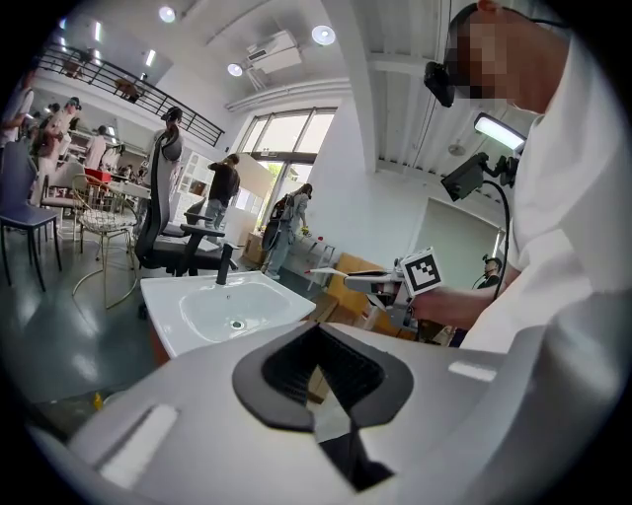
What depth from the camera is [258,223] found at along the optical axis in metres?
3.755

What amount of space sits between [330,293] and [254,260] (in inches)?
60.60

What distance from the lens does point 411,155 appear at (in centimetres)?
202.4

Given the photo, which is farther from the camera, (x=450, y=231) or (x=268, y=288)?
(x=450, y=231)

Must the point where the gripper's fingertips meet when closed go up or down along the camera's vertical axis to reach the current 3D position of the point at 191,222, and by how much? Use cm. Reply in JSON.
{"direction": "up", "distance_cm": 29.0}

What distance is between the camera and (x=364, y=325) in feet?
6.993

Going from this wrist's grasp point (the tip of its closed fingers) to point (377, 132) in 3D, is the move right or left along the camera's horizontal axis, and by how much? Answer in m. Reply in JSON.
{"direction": "right", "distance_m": 0.878}

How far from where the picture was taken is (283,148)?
3.859 meters

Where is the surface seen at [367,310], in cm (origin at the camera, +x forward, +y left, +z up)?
(231.3, -86.5, -101.9)

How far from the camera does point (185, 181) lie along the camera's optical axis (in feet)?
9.888

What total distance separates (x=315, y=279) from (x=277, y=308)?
2.151 meters

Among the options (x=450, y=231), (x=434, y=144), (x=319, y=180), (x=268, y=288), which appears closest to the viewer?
(x=268, y=288)

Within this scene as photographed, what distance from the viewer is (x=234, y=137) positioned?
14.005 feet

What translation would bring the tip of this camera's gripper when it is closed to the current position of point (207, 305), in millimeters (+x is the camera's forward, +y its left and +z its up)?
(345, 404, -151)

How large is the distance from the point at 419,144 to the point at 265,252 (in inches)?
124.66

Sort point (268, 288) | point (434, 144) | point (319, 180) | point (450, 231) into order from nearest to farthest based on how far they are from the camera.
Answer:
point (268, 288) < point (434, 144) < point (450, 231) < point (319, 180)

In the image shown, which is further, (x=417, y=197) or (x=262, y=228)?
(x=262, y=228)

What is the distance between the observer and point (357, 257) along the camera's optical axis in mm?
2618

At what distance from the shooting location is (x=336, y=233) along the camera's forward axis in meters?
2.850

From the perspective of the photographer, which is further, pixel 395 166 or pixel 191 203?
pixel 191 203

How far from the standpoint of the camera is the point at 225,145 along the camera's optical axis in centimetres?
438.4

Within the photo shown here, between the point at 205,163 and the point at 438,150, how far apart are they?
17.669 ft

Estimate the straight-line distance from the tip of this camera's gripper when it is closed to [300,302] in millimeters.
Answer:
651

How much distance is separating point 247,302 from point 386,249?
8.229 ft

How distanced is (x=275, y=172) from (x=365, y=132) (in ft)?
9.794

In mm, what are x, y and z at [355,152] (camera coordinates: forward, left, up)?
(2794, -830, 2087)

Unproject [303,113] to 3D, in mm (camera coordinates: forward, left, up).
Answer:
(3688, 393, 4272)
